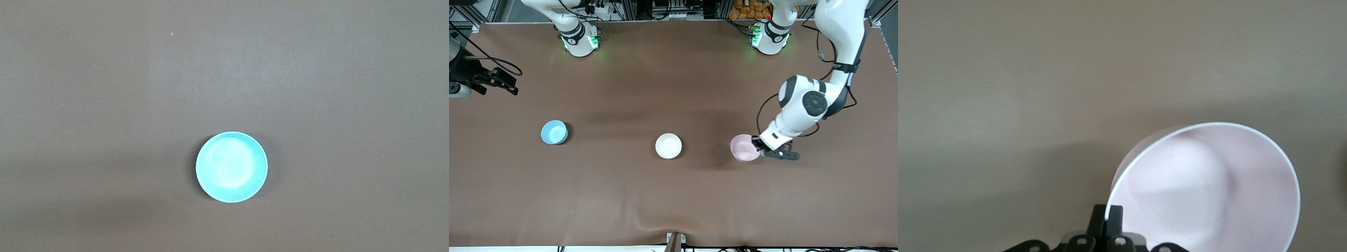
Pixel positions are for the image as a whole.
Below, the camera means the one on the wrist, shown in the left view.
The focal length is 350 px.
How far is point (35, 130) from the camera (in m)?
0.612
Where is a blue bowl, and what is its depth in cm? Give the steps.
Pixel: (231, 166)
Endpoints: (195, 167), (268, 167)
Span in the image = 268 - 195 = 73 px
Actual span ~ 12.3 cm
Depth = focal length * actual span / span in the image = 350 * 12.3 / 73 = 59.0 cm
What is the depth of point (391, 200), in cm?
62.4
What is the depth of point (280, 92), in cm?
60.4
